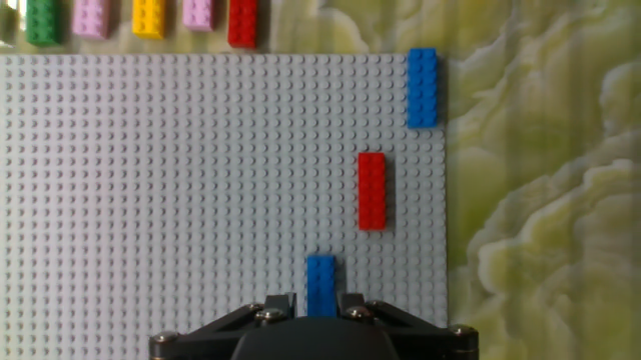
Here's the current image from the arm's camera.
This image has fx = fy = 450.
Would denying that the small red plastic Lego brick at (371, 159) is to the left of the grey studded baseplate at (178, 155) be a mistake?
no

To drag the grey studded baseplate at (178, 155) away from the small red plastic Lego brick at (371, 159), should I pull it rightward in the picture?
no

